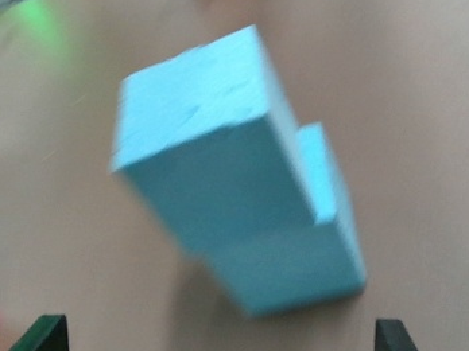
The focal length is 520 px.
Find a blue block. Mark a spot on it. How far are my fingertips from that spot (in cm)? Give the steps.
Where the fingertips would meet: at (226, 330), depth ≈ 16.4 cm
Blue block: at (205, 144), depth ≈ 17.5 cm
Ahead = object depth - fingertip depth = 17.5 - 16.4 = 1.1 cm
Right of the fingertips ≈ -0.8 cm
Down from the fingertips ≈ -5.8 cm
Straight-line distance = √(ahead² + right² + down²) = √(1.1² + (-0.8)² + (-5.8)²) = 6.0 cm
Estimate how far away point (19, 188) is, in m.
0.407
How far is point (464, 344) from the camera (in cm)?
21.7
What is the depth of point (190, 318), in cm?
27.3
